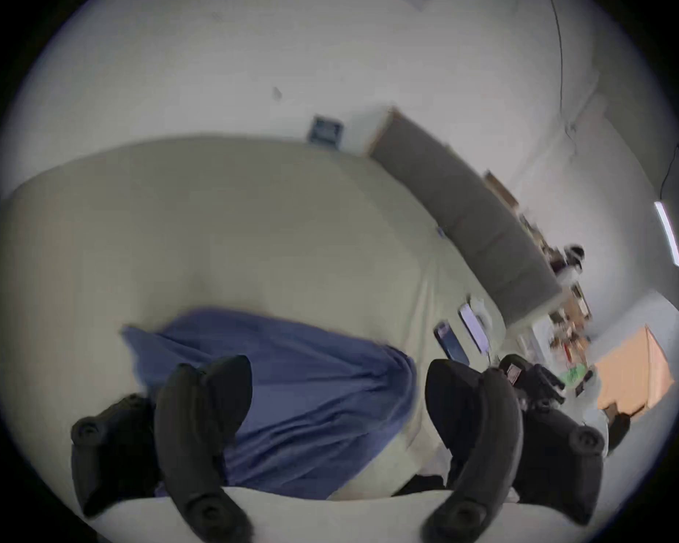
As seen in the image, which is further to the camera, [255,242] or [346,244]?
[346,244]

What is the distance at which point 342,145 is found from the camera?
3.252 ft

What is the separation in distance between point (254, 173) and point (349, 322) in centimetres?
47.5

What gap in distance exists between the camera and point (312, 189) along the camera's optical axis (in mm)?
581

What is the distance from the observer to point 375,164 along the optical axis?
95.6cm

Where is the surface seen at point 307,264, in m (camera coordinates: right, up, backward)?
(-0.064, 0.015, -0.417)

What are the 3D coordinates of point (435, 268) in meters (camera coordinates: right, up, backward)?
(0.307, 0.008, -0.617)

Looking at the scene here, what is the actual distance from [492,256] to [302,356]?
0.769 metres

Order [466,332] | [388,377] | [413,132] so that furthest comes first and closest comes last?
1. [413,132]
2. [466,332]
3. [388,377]

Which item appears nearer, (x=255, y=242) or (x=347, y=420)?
(x=347, y=420)

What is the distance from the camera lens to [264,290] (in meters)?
0.343

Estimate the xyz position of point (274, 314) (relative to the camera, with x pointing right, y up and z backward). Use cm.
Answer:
(-10.8, -7.2, -32.9)

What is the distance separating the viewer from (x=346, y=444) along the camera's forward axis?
0.774 ft

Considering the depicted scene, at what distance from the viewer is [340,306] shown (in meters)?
0.396

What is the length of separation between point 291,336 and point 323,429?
15.1cm

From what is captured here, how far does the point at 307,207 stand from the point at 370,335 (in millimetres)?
353

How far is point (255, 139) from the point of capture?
0.650m

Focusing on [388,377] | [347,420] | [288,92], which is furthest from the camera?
[288,92]

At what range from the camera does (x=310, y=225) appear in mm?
488

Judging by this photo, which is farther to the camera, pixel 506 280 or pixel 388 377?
pixel 506 280

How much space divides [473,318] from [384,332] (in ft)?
1.297

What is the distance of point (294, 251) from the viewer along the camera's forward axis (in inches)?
16.58

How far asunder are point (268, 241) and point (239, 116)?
63.7 centimetres
